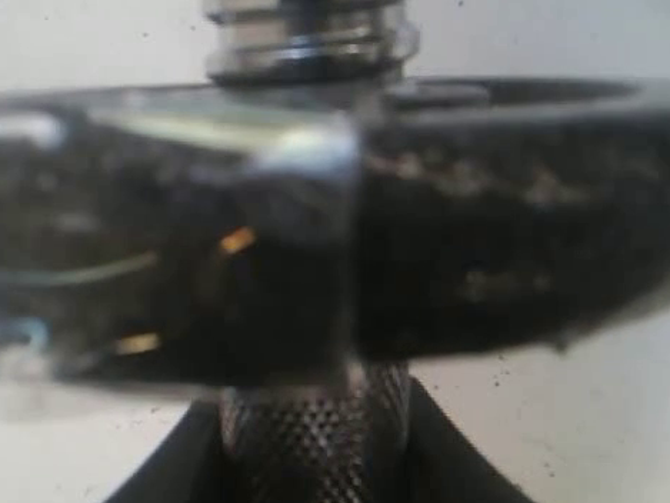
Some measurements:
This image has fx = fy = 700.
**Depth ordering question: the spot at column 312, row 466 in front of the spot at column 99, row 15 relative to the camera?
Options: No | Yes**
Yes

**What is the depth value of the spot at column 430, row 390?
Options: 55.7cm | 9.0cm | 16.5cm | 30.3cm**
16.5cm

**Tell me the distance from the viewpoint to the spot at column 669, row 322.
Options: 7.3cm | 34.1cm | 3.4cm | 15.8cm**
15.8cm

